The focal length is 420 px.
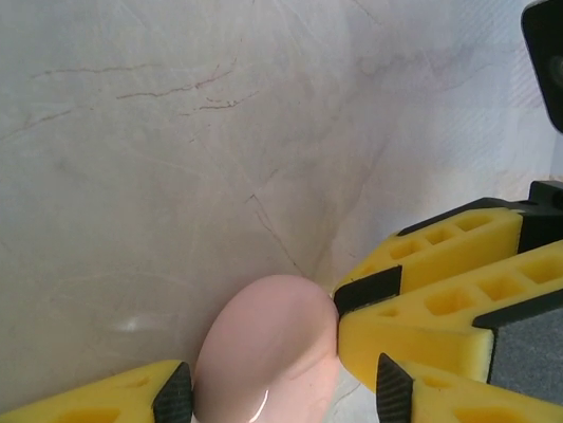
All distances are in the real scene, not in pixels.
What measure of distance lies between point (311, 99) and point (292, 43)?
17mm

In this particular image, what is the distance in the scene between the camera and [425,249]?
128 millimetres

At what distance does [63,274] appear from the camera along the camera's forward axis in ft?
0.240

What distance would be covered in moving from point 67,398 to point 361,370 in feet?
0.229

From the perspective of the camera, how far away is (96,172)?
0.075 m

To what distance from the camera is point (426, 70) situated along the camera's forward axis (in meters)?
0.180

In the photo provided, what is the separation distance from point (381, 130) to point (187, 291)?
98 mm

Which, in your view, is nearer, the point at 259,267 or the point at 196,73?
the point at 196,73

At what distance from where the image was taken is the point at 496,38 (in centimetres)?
25.2

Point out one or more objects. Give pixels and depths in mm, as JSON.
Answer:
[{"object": "pink case", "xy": [268, 352], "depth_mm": 93}]

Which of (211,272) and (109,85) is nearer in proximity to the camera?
(109,85)

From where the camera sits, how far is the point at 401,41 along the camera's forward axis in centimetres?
15.8

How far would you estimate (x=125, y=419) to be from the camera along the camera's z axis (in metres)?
0.064

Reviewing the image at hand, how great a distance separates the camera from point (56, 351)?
7.4 cm

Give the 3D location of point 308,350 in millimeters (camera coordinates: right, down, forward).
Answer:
(7, 34, 101)

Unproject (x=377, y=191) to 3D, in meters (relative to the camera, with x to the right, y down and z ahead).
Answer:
(0.037, -0.007, 0.161)

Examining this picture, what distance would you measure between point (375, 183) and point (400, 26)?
0.059 meters

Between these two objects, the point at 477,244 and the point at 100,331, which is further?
the point at 477,244
